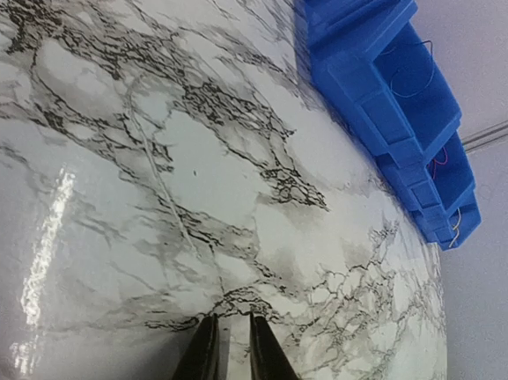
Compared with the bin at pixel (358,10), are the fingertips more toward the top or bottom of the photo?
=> Bottom.
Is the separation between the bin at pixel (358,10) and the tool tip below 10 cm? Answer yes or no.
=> No.
